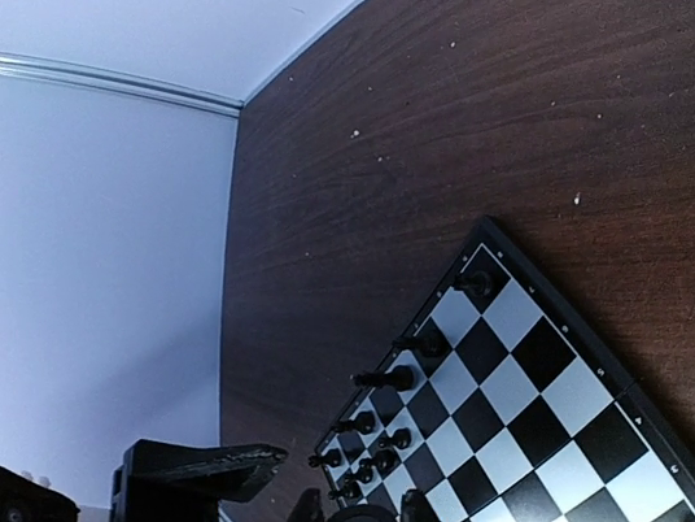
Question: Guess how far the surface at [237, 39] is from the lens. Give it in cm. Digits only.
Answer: 58.2

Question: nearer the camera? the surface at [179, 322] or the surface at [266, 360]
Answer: surface at [266, 360]

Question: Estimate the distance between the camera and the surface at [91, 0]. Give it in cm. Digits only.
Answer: 45.8

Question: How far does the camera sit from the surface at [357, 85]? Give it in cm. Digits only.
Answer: 44.1

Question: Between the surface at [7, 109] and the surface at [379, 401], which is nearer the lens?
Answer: surface at [379, 401]

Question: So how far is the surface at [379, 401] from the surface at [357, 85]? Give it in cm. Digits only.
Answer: 31.5

